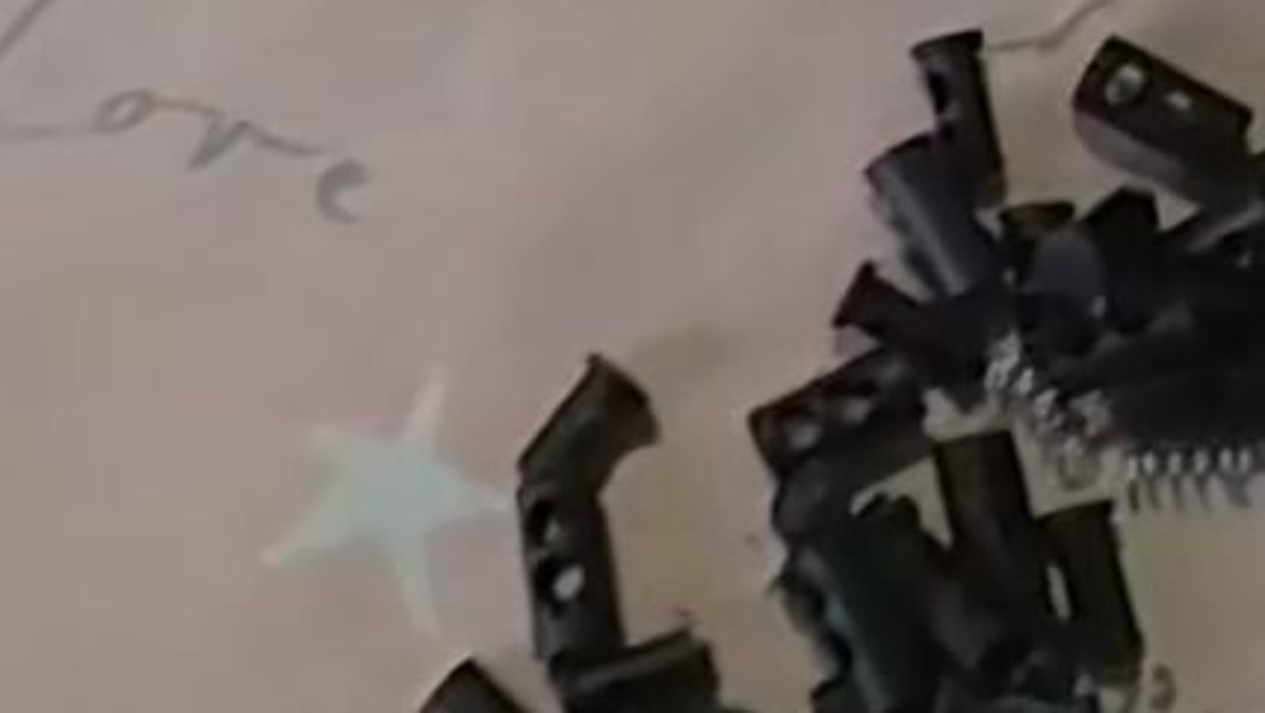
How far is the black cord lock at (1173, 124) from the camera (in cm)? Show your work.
Opposite edges: (1072, 92), (1251, 190)
True size ≈ 2.3 cm
Apparent size = √((1251 - 1072)² + (190 - 92)²) = 204 px
Focal length ≈ 2050 px
Depth = focal length × true size / apparent size = 2050 × 2.3 / 204 = 23.1 cm
